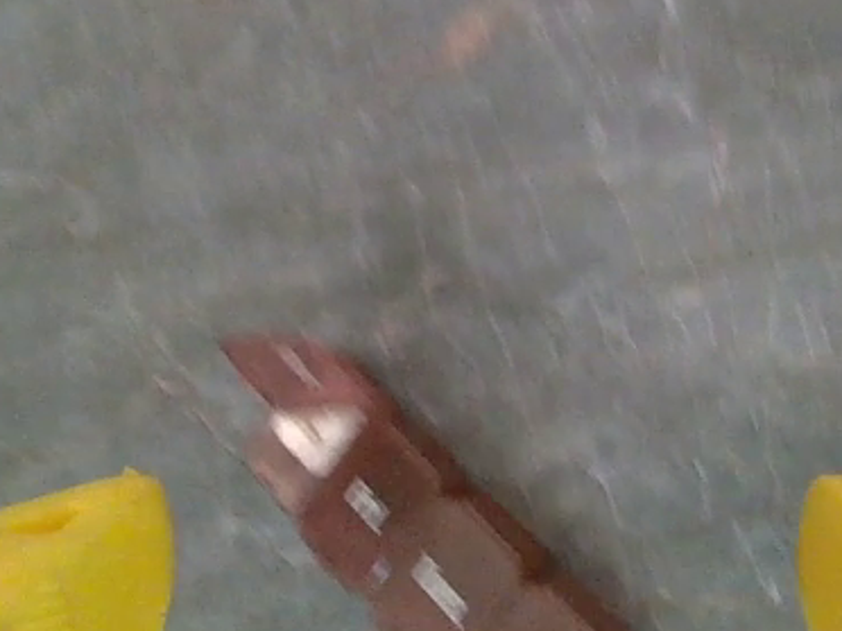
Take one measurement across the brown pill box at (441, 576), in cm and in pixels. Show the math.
Physical size ≈ 3.3 cm
Edges: (390, 536), (495, 618)
Size in the image = sqrt((495 - 390)^2 + (618 - 536)^2) = 133 px
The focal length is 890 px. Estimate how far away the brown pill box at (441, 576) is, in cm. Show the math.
Depth = focal length * physical size / size in the image = 890 * 3.3 / 133 = 22.1 cm
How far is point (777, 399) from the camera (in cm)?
21.2
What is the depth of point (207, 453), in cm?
27.8
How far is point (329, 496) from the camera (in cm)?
23.2
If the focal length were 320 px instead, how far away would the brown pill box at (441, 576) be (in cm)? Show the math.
Depth = focal length * physical size / size in the image = 320 * 3.3 / 133 = 7.9 cm
